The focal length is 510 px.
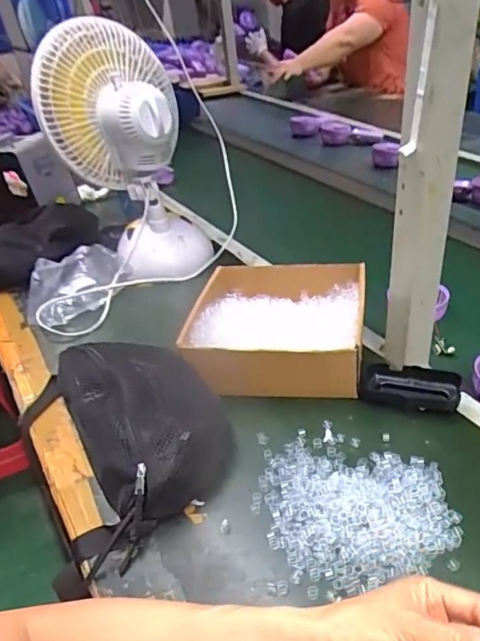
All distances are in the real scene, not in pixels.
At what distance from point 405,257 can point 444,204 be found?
6.8 centimetres

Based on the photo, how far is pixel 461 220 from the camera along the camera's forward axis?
3.385 ft

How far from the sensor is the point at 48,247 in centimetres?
93.3

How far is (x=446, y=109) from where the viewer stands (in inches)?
18.99

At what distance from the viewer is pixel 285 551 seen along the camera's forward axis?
1.355ft

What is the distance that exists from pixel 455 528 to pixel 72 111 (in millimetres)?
795

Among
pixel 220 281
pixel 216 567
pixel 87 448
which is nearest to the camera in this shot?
pixel 216 567

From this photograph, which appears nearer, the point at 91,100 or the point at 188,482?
the point at 188,482

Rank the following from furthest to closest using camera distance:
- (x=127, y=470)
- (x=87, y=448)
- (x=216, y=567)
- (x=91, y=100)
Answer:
(x=91, y=100)
(x=87, y=448)
(x=127, y=470)
(x=216, y=567)

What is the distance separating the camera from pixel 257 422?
22.18 inches

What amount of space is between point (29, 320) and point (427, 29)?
2.104ft

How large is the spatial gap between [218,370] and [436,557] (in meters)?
0.314

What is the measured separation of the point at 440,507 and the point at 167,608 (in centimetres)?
24.6

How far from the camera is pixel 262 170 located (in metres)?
1.415

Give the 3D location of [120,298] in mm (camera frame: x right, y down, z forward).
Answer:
(-184, -23, 882)

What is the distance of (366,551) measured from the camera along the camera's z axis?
1.271ft

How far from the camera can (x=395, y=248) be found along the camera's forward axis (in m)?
0.567

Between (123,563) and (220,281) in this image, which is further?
(220,281)

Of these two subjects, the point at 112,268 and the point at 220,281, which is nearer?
the point at 220,281

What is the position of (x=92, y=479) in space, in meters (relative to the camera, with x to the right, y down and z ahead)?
(-0.149, 0.165, 0.528)

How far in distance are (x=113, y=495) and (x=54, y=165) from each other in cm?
82.2

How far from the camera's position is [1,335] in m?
0.815

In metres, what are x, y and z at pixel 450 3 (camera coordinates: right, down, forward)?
(0.169, -0.241, 0.443)
